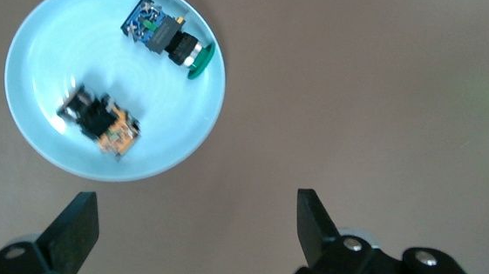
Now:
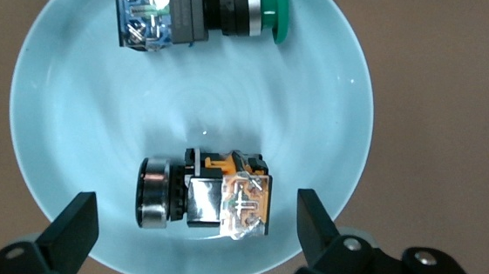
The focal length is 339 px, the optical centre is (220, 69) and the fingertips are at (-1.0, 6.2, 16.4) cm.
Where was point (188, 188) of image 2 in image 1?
[97, 114]
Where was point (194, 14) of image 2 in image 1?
[164, 41]
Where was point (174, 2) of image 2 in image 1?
[160, 29]
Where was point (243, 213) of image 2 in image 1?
[114, 144]
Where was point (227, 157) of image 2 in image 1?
[122, 111]
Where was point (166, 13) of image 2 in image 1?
[152, 30]
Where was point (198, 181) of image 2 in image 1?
[104, 113]
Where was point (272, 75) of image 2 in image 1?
[173, 88]
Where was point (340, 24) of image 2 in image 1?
[219, 91]
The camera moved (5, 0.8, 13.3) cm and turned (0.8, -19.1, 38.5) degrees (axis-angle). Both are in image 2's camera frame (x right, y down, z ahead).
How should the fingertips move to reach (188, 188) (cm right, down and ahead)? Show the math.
Same point in image 1: (97, 114)
Lens distortion: small
Corrected for the turn = (97, 114) rotated by (-0.8, 19.1, -38.5) degrees = (260, 145)
Shift in x = 260 − 188 = 72 px
Pixels from centre = 260 − 220 = 40 px
Depth = (focal length × move right − pixels from centre × move ahead) / shift = (339 × 5 − 40 × 13.3) / 72 = (1695 − 532) / 72 = 1163 / 72 = 16.2 cm
Right of the camera = (x − centre x) × depth / focal length = (188 − 220) × 16.2 / 339 = -1.5 cm
Down from the camera = (y − centre y) × depth / focal length = (188 − 69) × 16.2 / 339 = 5.7 cm
Offset = (right, down, depth) − fingertips = (-1.5, 5.7, 16.2) − (-1.0, 6.2, 16.4) = (-0.5, -0.5, -0.2) cm
Between the fingers? yes
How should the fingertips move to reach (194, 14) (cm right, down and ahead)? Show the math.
Same point in image 1: (164, 41)
Lens distortion: small
Corrected for the turn = (164, 41) rotated by (-0.8, 19.1, -38.5) degrees = (266, 50)
Shift in x = 266 − 194 = 72 px
Pixels from centre = 266 − 220 = 46 px
Depth = (focal length × move right − pixels from centre × move ahead) / shift = (339 × 5 − 46 × 13.3) / 72 = (1695 − 611.8) / 72 = 1083.2 / 72 = 15.0 cm
Right of the camera = (x − centre x) × depth / focal length = (194 − 220) × 15.0 / 339 = -1.2 cm
Down from the camera = (y − centre y) × depth / focal length = (14 − 69) × 15.0 / 339 = -2.4 cm
Offset = (right, down, depth) − fingertips = (-1.2, -2.4, 15.0) − (-1.0, 6.2, 16.4) = (-0.2, -8.6, -1.4) cm
Between the fingers? no
